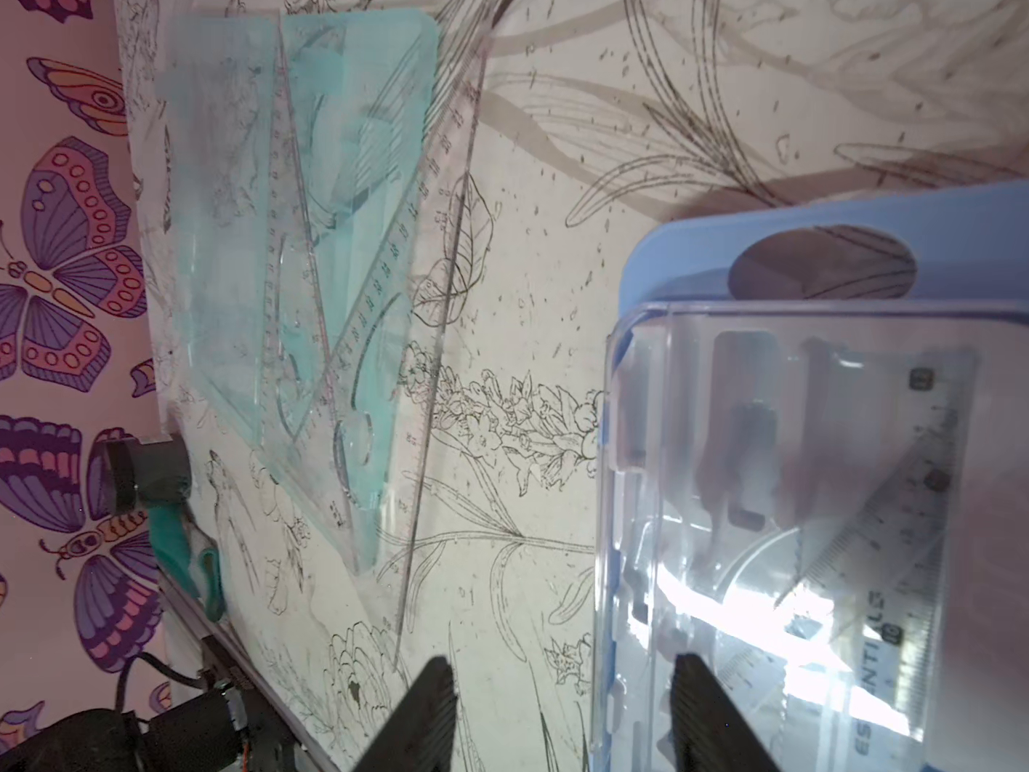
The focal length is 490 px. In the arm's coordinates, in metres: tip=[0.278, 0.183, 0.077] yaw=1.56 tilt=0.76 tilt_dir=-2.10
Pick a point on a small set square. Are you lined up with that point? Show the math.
Small set square: pixel (879, 508)
Going straight down, the gripper lands at: (684, 586)
Gap right in the picture ≈ 0.043 m
Gap up in the picture ≈ 0.028 m
Picture right, in the arm's axes = (cos(yaw), sin(yaw)) = (cos(1.56), sin(1.56)) = (0.011, 1.000)
Picture up, in the arm's axes = (-sin(yaw), cos(yaw)) = (-1.000, 0.011)
Move = gap right × picture right + gap up × picture up = 0.043 × (0.011, 1.000) + 0.028 × (-1.000, 0.011) = (-0.028, 0.043) m
Goal = tip + move = (0.278, 0.183) + (-0.028, 0.043) = (0.250, 0.226) m
Length of the move = √((-0.028)² + 0.043²) = 0.051 m
Lined up (within 0.02 m)? 0.051 ≥ 0.02, so no
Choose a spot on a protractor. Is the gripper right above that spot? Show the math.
Protractor: pixel (759, 561)
Going straight down, the gripper lands at: (684, 586)
Gap right in the picture ≈ 0.019 m
Gap up in the picture ≈ 0.011 m
Picture right, in the arm's axes = (cos(yaw), sin(yaw)) = (cos(1.56), sin(1.56)) = (0.011, 1.000)
Picture up, in the arm's axes = (-sin(yaw), cos(yaw)) = (-1.000, 0.011)
Move = gap right × picture right + gap up × picture up = 0.019 × (0.011, 1.000) + 0.011 × (-1.000, 0.011) = (-0.011, 0.019) m
Goal = tip + move = (0.278, 0.183) + (-0.011, 0.019) = (0.267, 0.202) m
Length of the move = √((-0.011)² + 0.019²) = 0.022 m
Lined up (within 0.02 m)? 0.022 ≥ 0.02, so no
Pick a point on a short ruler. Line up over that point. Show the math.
Short ruler: pixel (924, 621)
Going straight down, the gripper lands at: (684, 586)
Gap right in the picture ≈ 0.053 m
Gap up in the picture ≈ 0.009 m (measured in the arm's xy plane; from this camera angle, the point appears below the landing spot)
Picture right, in the arm's axes = (cos(yaw), sin(yaw)) = (cos(1.56), sin(1.56)) = (0.011, 1.000)
Picture up, in the arm's axes = (-sin(yaw), cos(yaw)) = (-1.000, 0.011)
Move = gap right × picture right + gap up × picture up = 0.053 × (0.011, 1.000) + 0.009 × (-1.000, 0.011) = (-0.008, 0.053) m
Goal = tip + move = (0.278, 0.183) + (-0.008, 0.053) = (0.270, 0.236) m
Length of the move = √((-0.008)² + 0.053²) = 0.054 m
Already lined up (within 0.02 m)? 0.054 ≥ 0.02, so no
